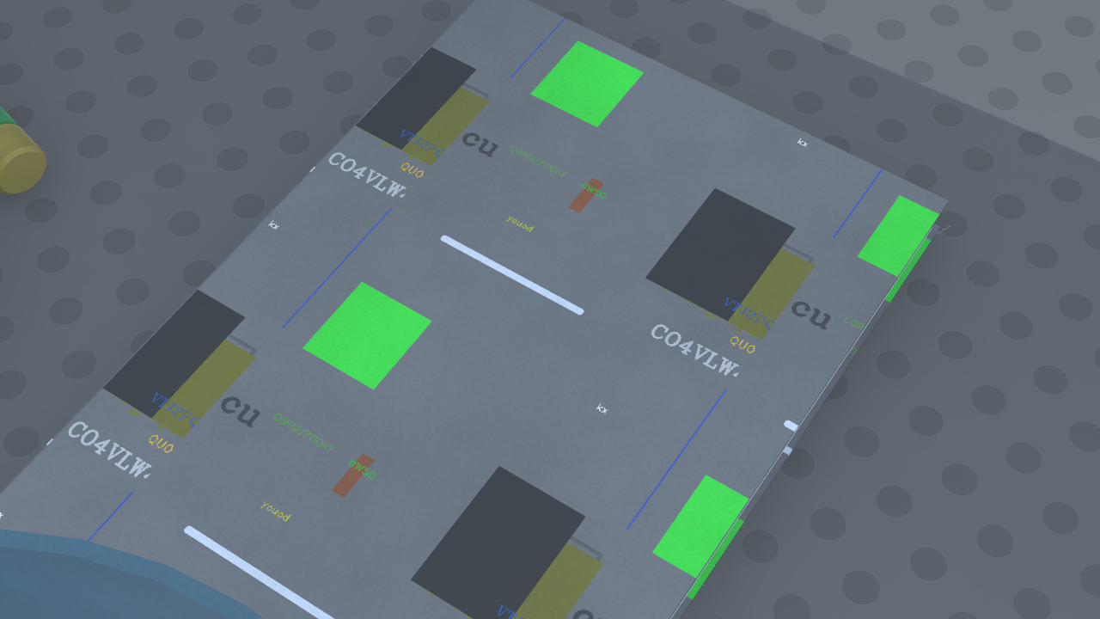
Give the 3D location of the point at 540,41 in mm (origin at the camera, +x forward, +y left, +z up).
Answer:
(443, 2, 71)

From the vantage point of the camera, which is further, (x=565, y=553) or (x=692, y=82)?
(x=692, y=82)

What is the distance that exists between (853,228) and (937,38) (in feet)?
0.27

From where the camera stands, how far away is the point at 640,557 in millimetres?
357

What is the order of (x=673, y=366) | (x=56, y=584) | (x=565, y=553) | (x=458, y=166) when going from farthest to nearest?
(x=458, y=166) → (x=673, y=366) → (x=565, y=553) → (x=56, y=584)

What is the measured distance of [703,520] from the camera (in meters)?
0.36

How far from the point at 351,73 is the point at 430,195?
5.8 centimetres

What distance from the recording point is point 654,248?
0.40m

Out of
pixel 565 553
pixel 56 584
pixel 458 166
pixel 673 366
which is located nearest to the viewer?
pixel 56 584

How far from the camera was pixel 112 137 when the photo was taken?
0.44 meters

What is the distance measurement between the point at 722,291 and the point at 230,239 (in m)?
0.12

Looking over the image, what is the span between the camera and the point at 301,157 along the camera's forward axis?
1.427ft

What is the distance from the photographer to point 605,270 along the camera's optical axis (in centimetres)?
40.0

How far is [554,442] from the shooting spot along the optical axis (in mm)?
373

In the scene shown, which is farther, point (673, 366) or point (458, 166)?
point (458, 166)

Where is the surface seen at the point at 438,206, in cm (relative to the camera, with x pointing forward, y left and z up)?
(41.1, 2.7, 2.5)

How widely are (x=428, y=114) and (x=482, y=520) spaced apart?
0.12 m

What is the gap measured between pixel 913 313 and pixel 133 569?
0.706 ft

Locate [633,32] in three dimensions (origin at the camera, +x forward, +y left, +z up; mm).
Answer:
(461, -23, 77)

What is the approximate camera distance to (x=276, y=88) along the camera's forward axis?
449mm

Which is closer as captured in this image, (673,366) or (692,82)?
(673,366)

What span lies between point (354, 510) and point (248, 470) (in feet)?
0.09

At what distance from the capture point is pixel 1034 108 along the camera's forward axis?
0.45 m
